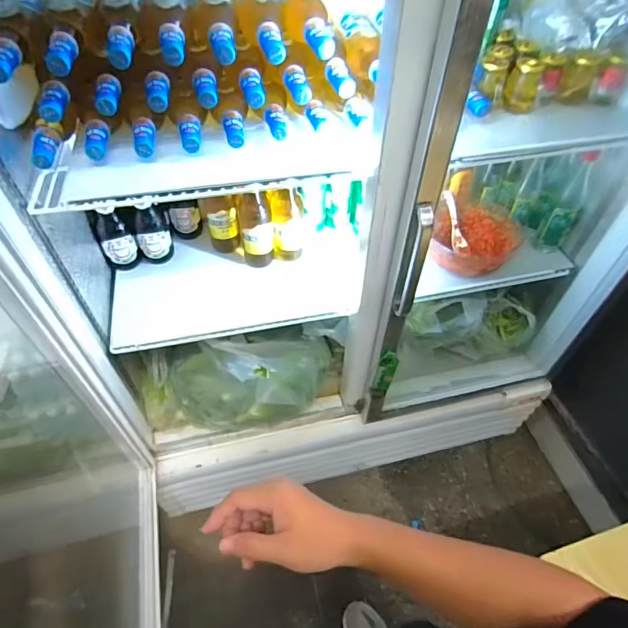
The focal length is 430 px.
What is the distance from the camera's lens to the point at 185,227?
3.492 feet

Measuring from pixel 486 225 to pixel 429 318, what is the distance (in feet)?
0.870

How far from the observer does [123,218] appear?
930 mm

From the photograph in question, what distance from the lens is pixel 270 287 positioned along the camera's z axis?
3.306 feet

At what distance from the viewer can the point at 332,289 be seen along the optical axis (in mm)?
973

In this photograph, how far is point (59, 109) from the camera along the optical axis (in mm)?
620

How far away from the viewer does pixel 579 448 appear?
1.355 m

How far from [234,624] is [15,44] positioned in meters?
1.364

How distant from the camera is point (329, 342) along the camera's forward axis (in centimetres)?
117.8

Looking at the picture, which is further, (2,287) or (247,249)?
(247,249)

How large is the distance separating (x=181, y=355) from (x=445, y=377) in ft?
2.455

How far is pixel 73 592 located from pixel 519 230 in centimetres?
156.3

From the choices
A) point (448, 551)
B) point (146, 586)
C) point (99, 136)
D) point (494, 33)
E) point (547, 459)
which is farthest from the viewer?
point (547, 459)

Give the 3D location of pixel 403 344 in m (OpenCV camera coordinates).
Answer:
(0.259, 0.087, 1.253)

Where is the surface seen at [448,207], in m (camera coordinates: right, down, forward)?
(0.323, -0.258, 1.044)

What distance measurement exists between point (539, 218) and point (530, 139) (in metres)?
0.230

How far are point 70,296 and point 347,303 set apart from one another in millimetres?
535

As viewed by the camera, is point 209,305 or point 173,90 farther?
point 209,305

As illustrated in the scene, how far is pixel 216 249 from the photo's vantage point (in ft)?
3.494

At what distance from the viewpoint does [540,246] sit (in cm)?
106.1

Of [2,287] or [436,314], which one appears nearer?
[2,287]

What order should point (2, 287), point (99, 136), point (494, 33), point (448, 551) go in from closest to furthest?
point (448, 551), point (2, 287), point (99, 136), point (494, 33)

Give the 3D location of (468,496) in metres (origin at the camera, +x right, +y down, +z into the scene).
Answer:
(0.504, 0.597, 1.417)
